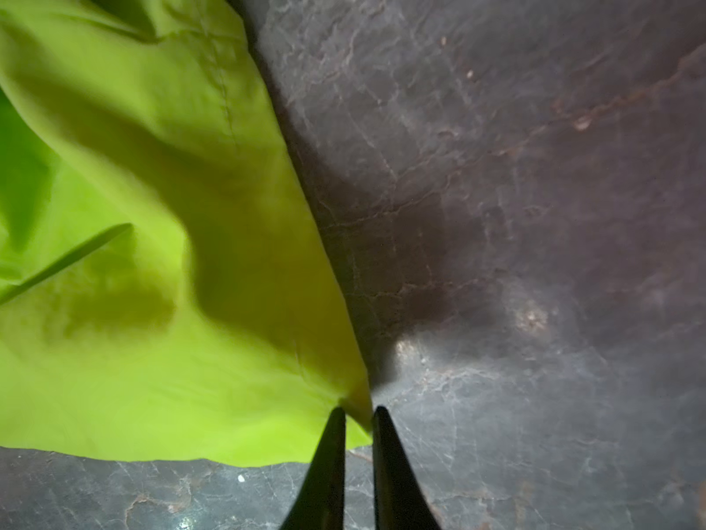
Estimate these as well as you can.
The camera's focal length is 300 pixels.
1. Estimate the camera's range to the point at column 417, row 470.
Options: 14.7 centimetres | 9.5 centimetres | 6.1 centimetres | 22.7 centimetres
14.7 centimetres
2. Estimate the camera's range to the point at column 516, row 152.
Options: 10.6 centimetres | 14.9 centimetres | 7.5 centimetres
10.6 centimetres
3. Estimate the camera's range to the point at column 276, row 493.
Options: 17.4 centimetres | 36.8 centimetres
17.4 centimetres
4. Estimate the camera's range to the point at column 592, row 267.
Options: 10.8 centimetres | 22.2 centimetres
10.8 centimetres
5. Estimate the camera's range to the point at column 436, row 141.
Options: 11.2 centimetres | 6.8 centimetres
11.2 centimetres
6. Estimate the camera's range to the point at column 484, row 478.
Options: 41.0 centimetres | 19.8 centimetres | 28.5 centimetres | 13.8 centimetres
13.8 centimetres
